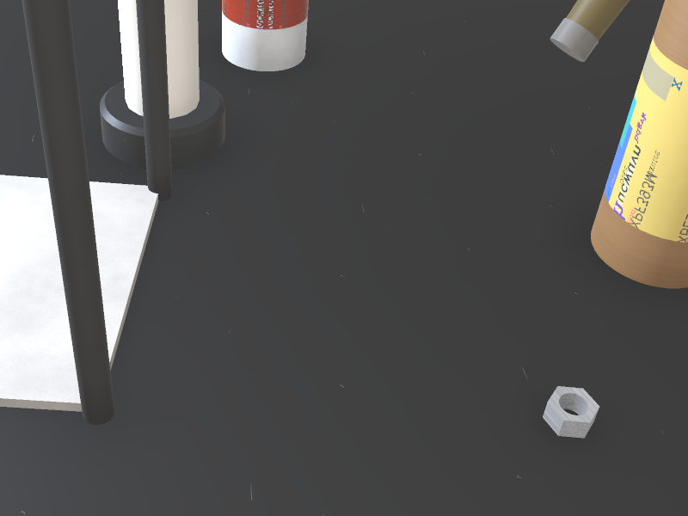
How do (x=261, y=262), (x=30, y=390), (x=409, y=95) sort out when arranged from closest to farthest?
(x=30, y=390) < (x=261, y=262) < (x=409, y=95)

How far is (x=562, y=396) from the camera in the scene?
1.731 ft

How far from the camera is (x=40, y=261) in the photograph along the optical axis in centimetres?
58.8

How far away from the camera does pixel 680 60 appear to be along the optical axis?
1.782ft

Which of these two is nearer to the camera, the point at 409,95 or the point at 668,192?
the point at 668,192

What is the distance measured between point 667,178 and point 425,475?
0.247 m

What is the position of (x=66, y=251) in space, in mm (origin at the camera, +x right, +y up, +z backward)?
(-127, 3, -423)

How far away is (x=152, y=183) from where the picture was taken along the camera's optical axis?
65.0cm

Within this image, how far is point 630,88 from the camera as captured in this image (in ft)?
2.791

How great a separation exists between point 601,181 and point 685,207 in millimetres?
142

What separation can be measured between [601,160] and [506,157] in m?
0.079

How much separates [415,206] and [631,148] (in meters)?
0.160

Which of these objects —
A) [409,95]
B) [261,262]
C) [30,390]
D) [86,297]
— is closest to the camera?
[86,297]

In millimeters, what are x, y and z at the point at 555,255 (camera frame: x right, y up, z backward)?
(148, 2, -648)

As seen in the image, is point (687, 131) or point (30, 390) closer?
point (30, 390)

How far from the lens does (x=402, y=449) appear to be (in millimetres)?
504

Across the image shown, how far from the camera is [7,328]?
21.25 inches

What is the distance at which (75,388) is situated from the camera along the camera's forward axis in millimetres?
509

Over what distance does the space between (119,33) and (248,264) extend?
34.9 cm

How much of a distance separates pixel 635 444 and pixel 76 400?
0.311 meters

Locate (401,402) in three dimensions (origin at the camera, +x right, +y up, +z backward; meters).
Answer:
(0.033, -0.083, -0.530)

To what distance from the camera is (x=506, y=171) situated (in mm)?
725
